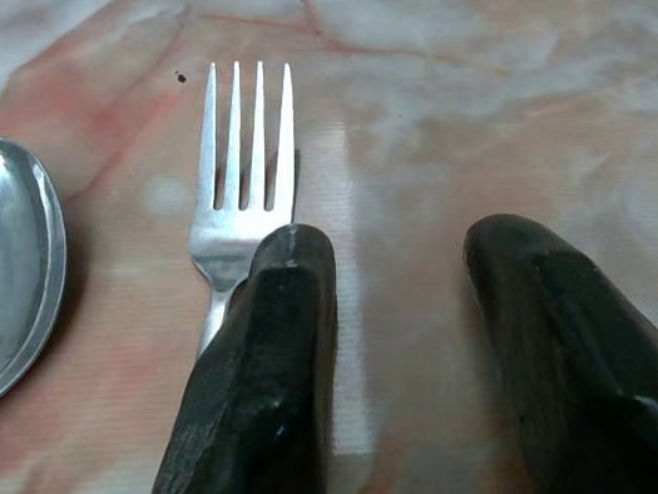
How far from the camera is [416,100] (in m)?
0.14

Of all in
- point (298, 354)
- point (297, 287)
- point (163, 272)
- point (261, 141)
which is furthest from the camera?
point (261, 141)

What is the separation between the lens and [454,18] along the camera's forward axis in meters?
0.15

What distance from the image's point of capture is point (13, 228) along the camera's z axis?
0.10 m

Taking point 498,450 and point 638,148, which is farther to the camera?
point 638,148

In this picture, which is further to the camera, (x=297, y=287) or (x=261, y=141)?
(x=261, y=141)

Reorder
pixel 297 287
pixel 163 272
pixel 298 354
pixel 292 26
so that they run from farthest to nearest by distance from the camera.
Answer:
pixel 292 26 → pixel 163 272 → pixel 297 287 → pixel 298 354

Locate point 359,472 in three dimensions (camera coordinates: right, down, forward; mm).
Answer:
(5, 40, 89)

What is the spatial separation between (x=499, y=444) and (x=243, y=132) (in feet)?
0.31

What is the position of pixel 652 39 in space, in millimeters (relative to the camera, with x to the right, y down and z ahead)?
(94, -60, 145)

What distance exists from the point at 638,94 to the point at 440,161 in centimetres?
6.0

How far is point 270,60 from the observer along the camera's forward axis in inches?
5.77

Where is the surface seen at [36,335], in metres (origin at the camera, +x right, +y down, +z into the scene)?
(-0.058, 0.017, 0.100)

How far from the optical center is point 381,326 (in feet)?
0.33

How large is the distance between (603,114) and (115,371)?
13.2 cm

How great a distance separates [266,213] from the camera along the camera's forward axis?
4.64 inches

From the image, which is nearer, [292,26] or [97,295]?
[97,295]

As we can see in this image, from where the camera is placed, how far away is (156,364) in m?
0.10

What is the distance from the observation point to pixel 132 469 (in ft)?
0.29

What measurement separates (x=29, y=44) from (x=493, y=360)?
16.2 cm

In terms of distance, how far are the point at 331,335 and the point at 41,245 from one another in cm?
6.4

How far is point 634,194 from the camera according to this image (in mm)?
116

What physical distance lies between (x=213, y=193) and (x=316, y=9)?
76mm
